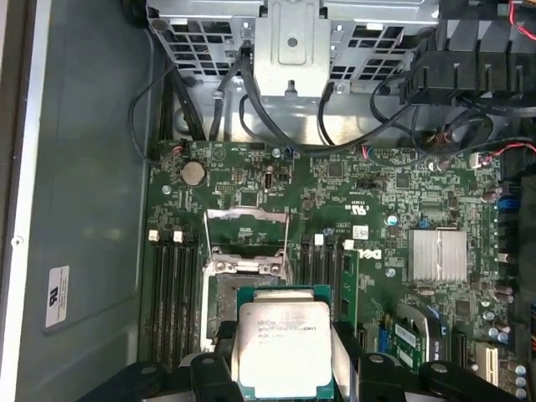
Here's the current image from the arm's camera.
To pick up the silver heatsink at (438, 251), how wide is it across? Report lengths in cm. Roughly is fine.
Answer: approximately 5cm
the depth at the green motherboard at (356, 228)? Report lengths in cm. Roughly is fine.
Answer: approximately 28cm
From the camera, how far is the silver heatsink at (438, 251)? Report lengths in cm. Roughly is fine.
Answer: approximately 27cm
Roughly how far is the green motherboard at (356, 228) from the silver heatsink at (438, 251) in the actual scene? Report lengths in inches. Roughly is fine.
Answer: approximately 3in
